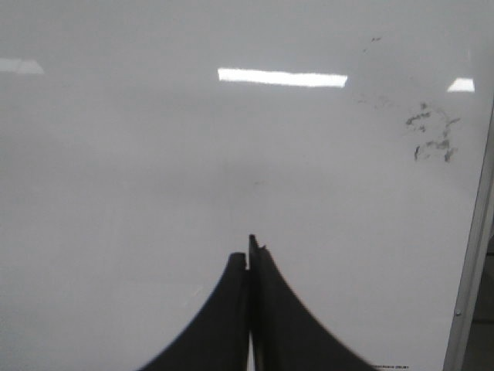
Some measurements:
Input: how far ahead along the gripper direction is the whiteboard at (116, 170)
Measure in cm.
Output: Roughly 26.4 cm.
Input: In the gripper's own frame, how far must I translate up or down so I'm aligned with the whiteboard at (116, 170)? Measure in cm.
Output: Move 5.8 cm down.
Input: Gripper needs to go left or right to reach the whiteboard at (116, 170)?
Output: The whiteboard at (116, 170)? left.
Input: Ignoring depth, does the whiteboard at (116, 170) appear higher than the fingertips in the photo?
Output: Yes.
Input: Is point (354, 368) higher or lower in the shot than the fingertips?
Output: In the shot, point (354, 368) appears lower than the fingertips.
